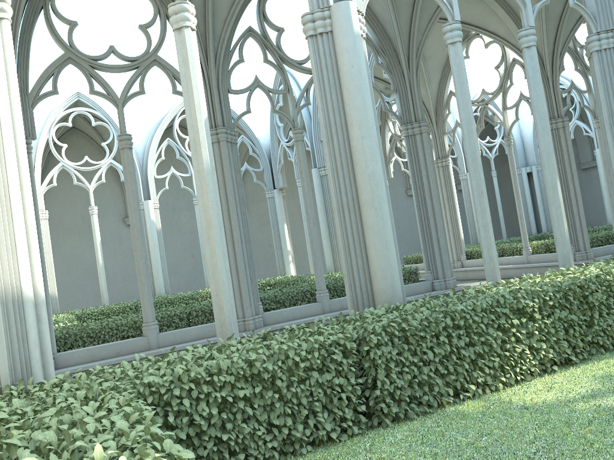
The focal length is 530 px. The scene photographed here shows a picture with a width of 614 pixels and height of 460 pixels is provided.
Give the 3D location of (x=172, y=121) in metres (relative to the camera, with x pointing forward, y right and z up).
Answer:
(20.76, -5.26, 4.23)

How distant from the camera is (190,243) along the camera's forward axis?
22.2 meters

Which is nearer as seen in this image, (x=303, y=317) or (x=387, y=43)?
(x=303, y=317)

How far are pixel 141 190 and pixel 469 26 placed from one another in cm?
1111

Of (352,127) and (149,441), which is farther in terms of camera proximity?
(352,127)

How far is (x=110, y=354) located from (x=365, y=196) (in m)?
5.54

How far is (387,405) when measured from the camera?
4.30 m

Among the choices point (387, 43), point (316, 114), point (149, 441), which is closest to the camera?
point (149, 441)

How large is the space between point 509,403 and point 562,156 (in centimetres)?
1106

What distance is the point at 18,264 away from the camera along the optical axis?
4.12 meters

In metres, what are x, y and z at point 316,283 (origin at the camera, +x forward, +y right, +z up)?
(10.47, 0.19, -1.04)

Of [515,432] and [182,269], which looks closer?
[515,432]

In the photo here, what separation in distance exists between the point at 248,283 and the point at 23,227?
5.66 metres

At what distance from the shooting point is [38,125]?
17.2 meters

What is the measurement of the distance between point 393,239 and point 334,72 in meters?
1.88

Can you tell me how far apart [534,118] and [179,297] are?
12.4m

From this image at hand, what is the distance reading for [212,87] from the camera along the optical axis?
9.80 m

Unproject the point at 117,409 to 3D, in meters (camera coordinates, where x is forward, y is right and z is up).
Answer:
(2.86, -1.02, -0.97)

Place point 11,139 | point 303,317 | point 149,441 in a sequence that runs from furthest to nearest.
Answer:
point 303,317 → point 11,139 → point 149,441

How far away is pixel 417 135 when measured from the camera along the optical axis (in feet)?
38.4

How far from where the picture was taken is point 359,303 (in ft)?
17.9

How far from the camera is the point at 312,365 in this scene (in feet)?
13.4

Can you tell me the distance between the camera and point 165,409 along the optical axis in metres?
3.70
